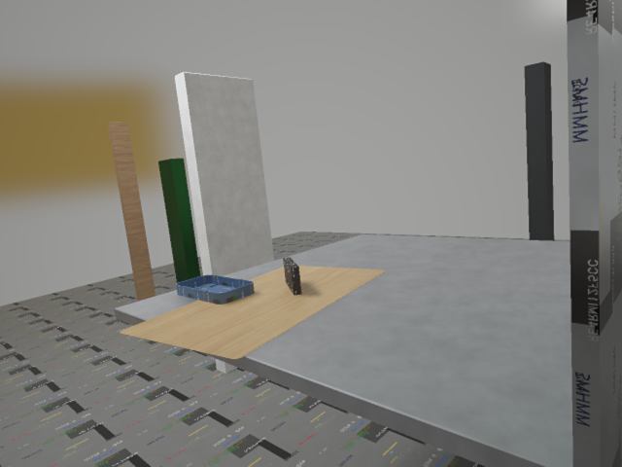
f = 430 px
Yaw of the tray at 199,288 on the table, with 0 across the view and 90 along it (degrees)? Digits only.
43

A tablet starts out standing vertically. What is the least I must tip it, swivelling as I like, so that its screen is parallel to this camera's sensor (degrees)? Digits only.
8

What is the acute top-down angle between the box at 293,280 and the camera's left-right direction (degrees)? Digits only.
78

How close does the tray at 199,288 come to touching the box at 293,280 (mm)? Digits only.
89

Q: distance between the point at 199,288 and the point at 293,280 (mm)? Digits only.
315

